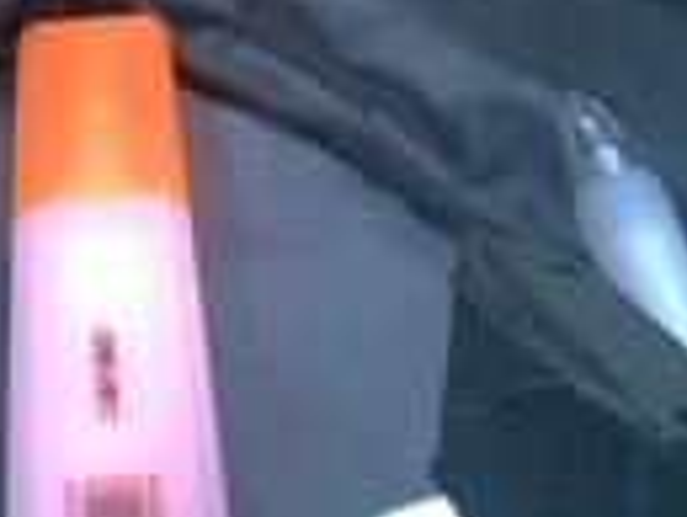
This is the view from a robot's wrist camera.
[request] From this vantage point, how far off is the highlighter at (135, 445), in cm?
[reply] ~13 cm
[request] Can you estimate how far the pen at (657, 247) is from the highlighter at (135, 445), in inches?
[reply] ~3 in
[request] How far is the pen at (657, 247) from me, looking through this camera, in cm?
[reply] ~16 cm
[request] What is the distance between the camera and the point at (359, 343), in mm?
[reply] ~162 mm
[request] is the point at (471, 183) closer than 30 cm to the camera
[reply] Yes
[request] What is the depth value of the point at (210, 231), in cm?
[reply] ~17 cm
